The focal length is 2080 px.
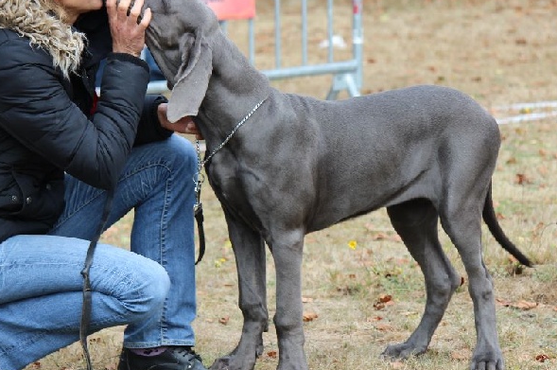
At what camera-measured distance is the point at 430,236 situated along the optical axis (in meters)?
9.47

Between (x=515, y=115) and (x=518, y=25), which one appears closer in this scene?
(x=515, y=115)

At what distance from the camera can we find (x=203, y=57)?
777 centimetres

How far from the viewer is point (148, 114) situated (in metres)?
8.62

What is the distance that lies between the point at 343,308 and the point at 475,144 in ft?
7.22

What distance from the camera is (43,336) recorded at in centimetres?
815

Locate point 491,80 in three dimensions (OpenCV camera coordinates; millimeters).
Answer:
(2338, -1143, 22918)

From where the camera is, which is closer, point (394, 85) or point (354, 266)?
point (354, 266)

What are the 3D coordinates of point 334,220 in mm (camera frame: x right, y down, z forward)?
(232, 150, 8684)

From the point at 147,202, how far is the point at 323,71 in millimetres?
10043

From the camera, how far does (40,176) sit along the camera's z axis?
8.03 metres

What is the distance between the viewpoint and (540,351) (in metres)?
9.19

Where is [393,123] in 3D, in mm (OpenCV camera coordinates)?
(482, -257, 8701)

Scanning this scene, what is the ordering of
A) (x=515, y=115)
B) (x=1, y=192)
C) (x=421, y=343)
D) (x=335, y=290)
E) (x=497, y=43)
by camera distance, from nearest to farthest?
1. (x=1, y=192)
2. (x=421, y=343)
3. (x=335, y=290)
4. (x=515, y=115)
5. (x=497, y=43)

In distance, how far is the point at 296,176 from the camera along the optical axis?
26.5ft

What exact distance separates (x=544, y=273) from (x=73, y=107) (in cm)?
412

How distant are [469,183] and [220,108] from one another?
1245 millimetres

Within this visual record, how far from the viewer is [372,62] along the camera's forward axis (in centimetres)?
2586

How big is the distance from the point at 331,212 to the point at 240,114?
2.60 ft

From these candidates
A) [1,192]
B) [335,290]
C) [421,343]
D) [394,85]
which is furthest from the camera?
[394,85]

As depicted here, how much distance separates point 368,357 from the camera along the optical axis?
9.26 meters

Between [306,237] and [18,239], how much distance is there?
528cm

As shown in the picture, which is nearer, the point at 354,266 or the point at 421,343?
the point at 421,343
